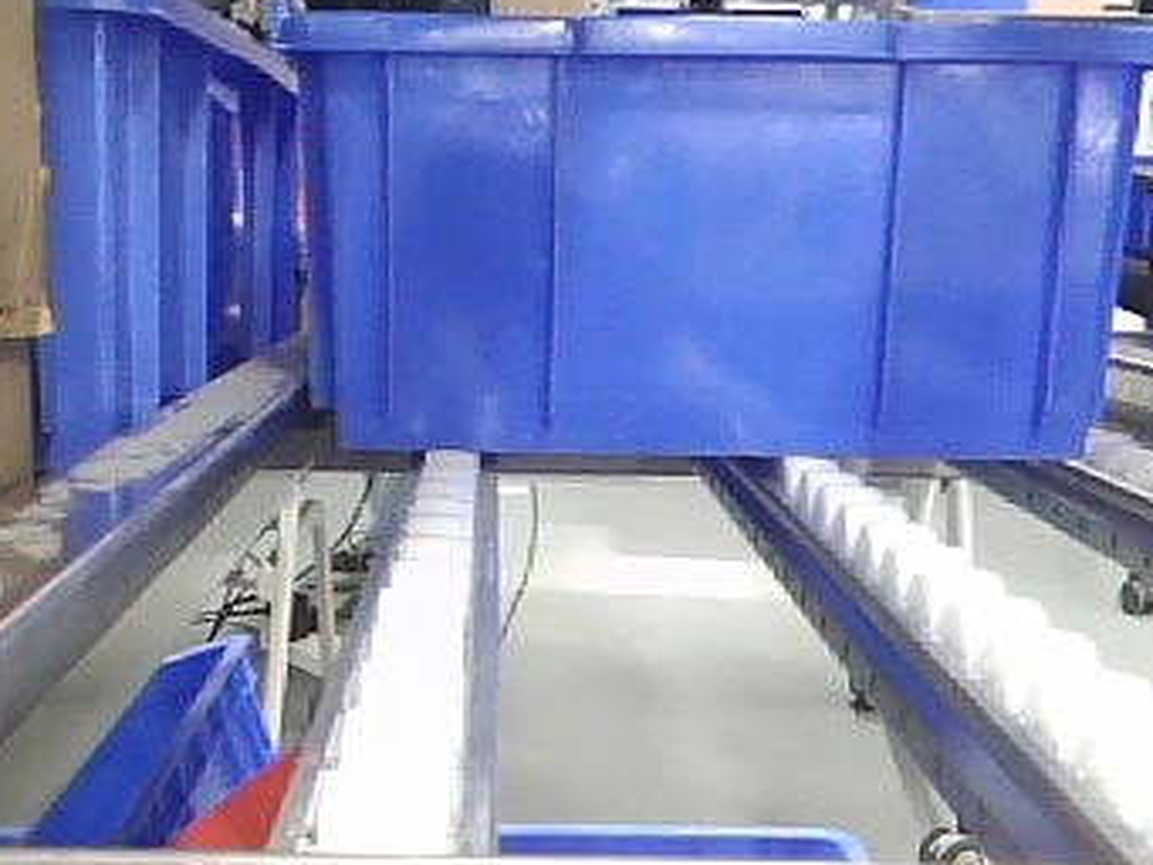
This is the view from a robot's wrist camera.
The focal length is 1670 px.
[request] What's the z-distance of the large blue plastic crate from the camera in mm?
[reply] Around 669 millimeters.
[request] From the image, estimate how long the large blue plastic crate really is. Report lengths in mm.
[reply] Around 330 millimeters.
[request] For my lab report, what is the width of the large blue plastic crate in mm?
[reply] Around 176 millimeters.
